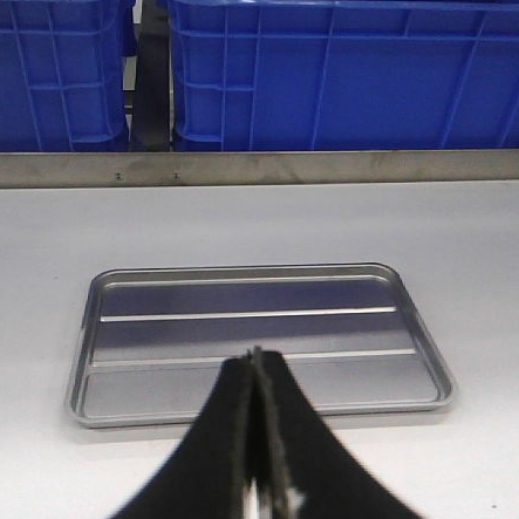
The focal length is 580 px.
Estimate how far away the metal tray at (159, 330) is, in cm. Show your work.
Actual size ≈ 23.8 cm
Edges: (79, 350), (428, 336)
Size in pixels = sqrt((428 - 79)^2 + (350 - 336)^2) = 349 px
Distance = focal length * actual size / size in pixels = 580 * 23.8 / 349 = 39.6 cm
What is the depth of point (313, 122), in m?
0.577
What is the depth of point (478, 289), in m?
0.464
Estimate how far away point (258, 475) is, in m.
0.097
